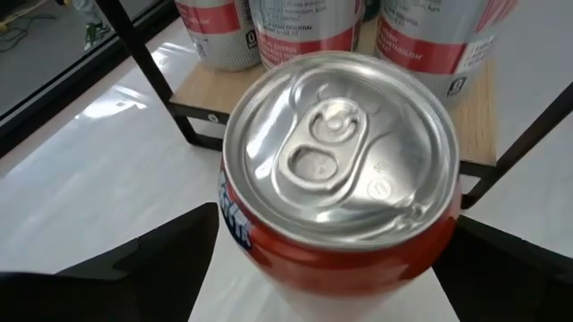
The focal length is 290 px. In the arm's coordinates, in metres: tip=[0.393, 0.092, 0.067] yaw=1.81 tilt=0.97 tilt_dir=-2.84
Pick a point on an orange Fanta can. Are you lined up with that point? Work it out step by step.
Orange Fanta can: at (340, 182)
Spot straight below the gripper: (315, 214)
Error right in the picture ≈ 0.006 m
Error up in the picture ≈ -0.014 m (measured in the arm's xy plane; from this camera angle, the point appears above the landing spot)
Picture right, in the arm's axes = (cos(yaw), sin(yaw)) = (cos(1.81), sin(1.81)) = (-0.237, 0.972)
Picture up, in the arm's axes = (-sin(yaw), cos(yaw)) = (-0.972, -0.237)
Move = error right * picture right + error up * picture up = 0.006 * (-0.237, 0.972) + (-0.014) * (-0.972, -0.237) = (0.012, 0.009) m
New position = tip + move = (0.393, 0.092) + (0.012, 0.009) = (0.405, 0.101) m
Length of the move = sqrt(0.012^2 + 0.009^2) = 0.015 m
Lined up (within 0.02 m)? 0.015 < 0.02, so yes
